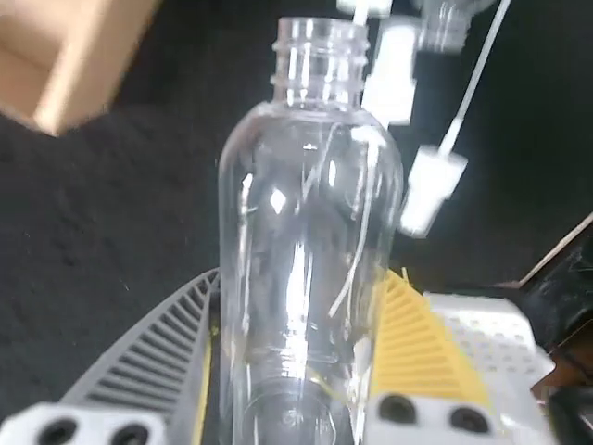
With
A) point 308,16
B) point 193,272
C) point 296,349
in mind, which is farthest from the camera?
point 193,272

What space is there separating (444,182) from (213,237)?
126 millimetres

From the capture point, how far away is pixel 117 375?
0.108m

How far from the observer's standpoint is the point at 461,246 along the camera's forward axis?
23.1cm

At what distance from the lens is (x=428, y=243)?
231 millimetres

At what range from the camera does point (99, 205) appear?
9.20 inches

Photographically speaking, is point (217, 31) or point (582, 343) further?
point (582, 343)

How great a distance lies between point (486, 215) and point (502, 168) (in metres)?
0.026

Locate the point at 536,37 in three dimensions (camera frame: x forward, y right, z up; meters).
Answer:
(0.193, 0.114, 0.082)

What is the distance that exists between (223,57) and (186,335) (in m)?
0.135

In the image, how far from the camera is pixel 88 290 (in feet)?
0.830

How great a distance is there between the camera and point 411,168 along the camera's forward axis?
215 millimetres

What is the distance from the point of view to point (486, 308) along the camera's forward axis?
238mm

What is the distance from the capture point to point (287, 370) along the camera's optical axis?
0.123m

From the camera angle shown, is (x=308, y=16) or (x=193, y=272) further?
(x=193, y=272)

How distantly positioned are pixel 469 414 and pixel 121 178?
7.71 inches

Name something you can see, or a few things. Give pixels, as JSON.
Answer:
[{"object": "clear uncapped bottle", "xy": [311, 232]}]

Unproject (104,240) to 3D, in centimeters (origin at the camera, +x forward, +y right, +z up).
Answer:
(24.1, -10.4, -1.3)
